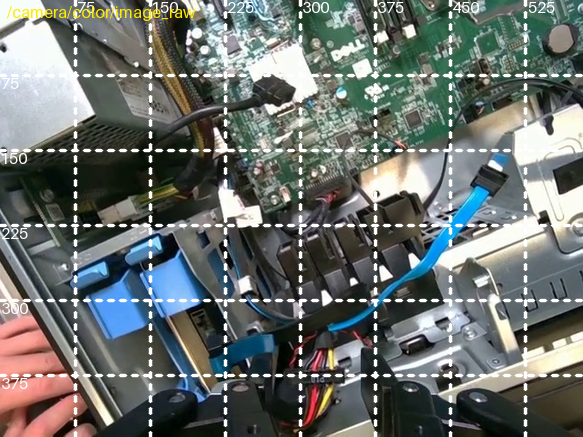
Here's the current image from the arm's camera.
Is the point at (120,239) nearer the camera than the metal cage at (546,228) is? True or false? True
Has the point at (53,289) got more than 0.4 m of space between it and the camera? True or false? False
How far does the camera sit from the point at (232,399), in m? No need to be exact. 0.09 m
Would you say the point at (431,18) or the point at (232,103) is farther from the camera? The point at (431,18)
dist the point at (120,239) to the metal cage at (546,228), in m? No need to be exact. 0.25 m
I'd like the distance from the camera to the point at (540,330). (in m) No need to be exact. 0.23 m
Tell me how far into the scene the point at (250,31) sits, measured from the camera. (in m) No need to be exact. 0.28 m
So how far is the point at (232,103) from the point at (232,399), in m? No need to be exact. 0.17 m
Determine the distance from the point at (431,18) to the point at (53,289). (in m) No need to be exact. 0.32 m
